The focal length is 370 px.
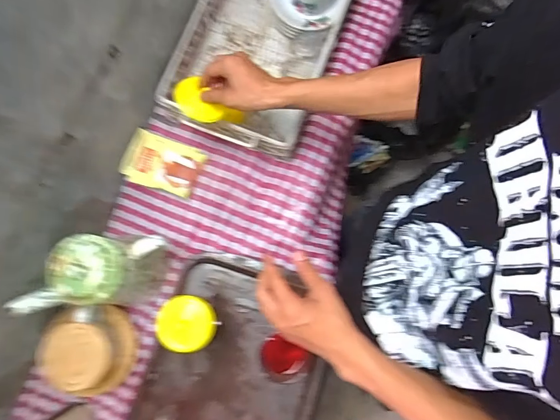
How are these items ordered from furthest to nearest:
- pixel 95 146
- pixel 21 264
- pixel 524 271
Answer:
1. pixel 95 146
2. pixel 21 264
3. pixel 524 271

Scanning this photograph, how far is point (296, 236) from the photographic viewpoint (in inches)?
26.78

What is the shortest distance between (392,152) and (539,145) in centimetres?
107.2

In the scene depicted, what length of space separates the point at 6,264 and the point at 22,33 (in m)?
0.29

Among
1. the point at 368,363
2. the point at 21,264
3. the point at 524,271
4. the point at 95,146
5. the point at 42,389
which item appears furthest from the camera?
the point at 42,389

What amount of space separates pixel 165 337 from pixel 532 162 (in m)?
0.48

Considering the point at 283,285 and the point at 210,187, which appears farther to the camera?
the point at 210,187

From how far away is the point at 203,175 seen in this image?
68.6 centimetres

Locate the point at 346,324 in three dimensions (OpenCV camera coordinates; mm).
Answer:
(73, 126, 404)

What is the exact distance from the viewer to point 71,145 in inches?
20.72

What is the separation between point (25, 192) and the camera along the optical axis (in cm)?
47.5

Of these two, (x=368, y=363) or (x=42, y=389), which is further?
(x=42, y=389)

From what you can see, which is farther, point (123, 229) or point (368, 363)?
point (123, 229)

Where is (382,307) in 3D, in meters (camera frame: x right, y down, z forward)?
(0.124, 0.119, 0.447)

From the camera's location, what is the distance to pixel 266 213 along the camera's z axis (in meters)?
0.68

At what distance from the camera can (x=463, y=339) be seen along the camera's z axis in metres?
0.29

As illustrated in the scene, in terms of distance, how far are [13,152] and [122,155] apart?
24.6 cm

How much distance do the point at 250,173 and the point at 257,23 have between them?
0.31 meters

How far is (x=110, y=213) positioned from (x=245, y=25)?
0.46 meters

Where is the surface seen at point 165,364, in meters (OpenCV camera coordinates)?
(-0.208, 0.280, 0.667)

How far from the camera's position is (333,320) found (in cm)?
40.2

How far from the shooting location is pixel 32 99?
0.42 meters

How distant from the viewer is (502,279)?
27.0cm
